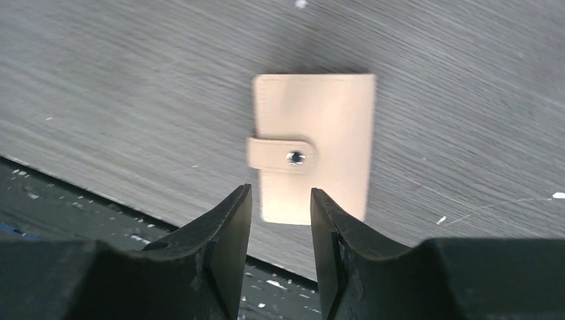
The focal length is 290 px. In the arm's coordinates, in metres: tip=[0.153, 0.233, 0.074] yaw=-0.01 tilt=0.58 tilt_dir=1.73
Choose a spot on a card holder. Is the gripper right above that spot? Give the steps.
Card holder: at (310, 143)
Where the gripper would land: (286, 165)
Gap right in the picture ≈ 0.015 m
Gap up in the picture ≈ 0.015 m
Picture right, in the arm's axes = (cos(yaw), sin(yaw)) = (cos(-0.01), sin(-0.01)) = (1.000, -0.010)
Picture up, in the arm's axes = (-sin(yaw), cos(yaw)) = (0.010, 1.000)
Move = gap right × picture right + gap up × picture up = 0.015 × (1.000, -0.010) + 0.015 × (0.010, 1.000) = (0.015, 0.015) m
New position = tip + move = (0.153, 0.233) + (0.015, 0.015) = (0.168, 0.248) m
Distance to move = √(0.015² + 0.015²) = 0.021 m
Lined up (within 0.02 m)? 0.021 ≥ 0.02, so no
